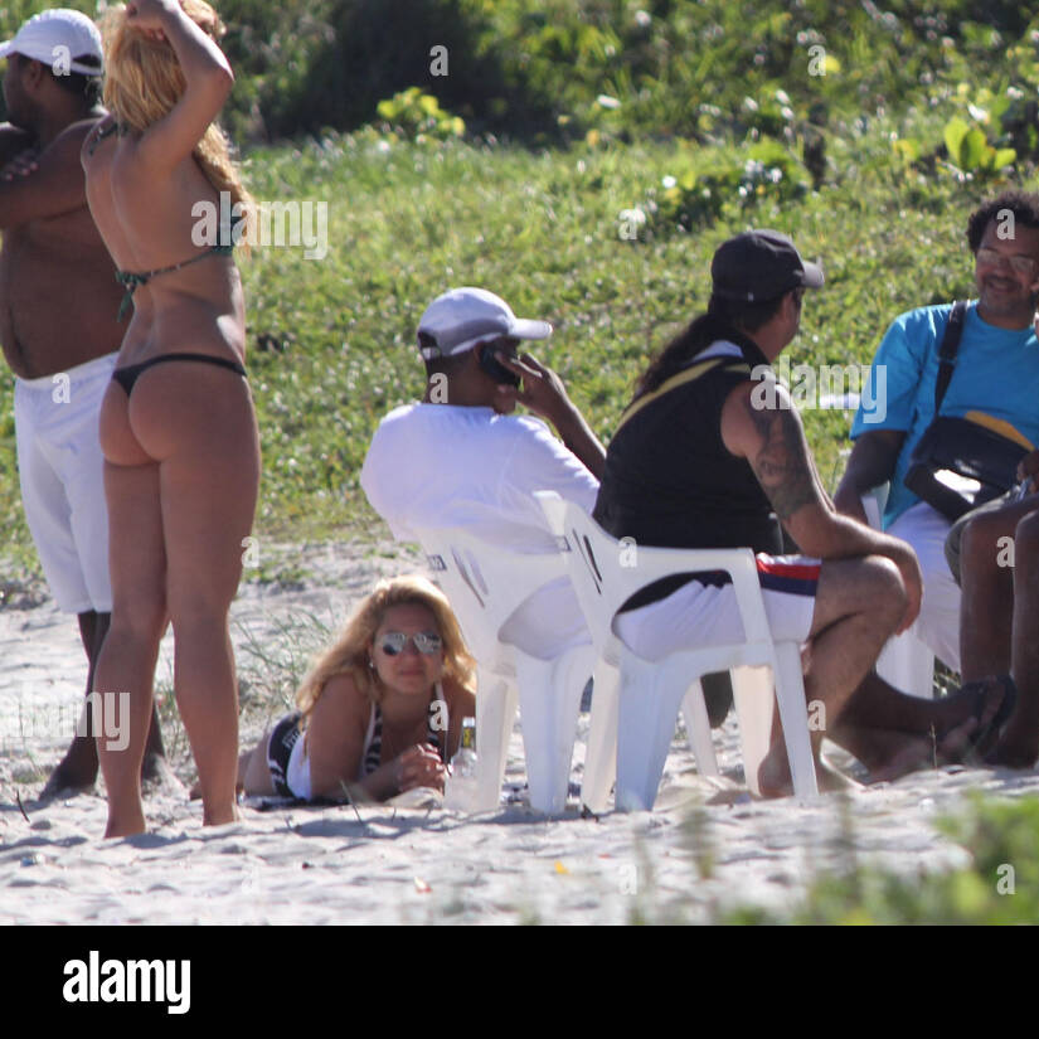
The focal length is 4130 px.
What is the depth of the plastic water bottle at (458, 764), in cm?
1037.5
